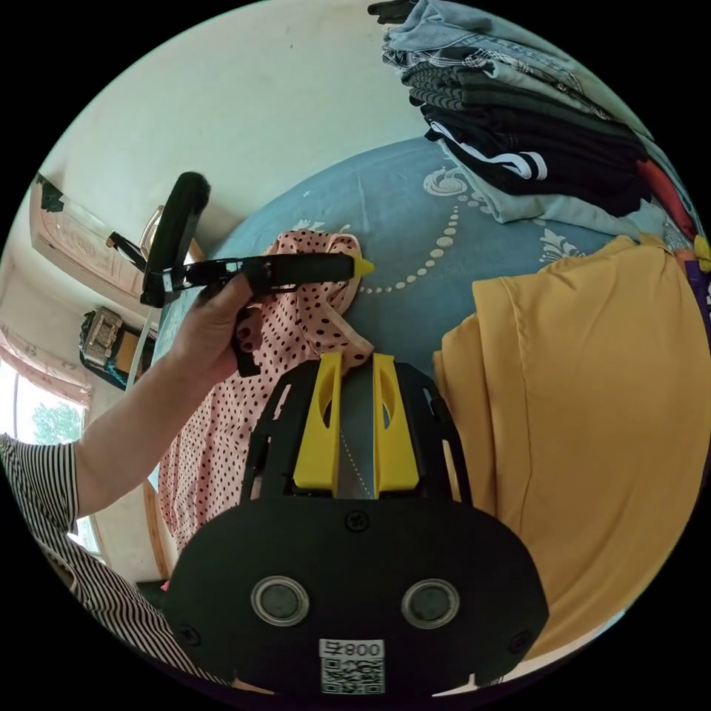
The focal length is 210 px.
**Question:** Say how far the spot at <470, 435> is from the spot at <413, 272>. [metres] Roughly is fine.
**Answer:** 0.21 m.

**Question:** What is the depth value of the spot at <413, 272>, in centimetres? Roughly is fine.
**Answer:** 25 cm.

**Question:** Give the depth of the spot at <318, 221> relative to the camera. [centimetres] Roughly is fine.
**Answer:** 40 cm.

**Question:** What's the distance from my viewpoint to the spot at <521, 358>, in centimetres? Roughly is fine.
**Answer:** 14 cm.

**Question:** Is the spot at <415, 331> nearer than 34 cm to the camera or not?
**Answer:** Yes.

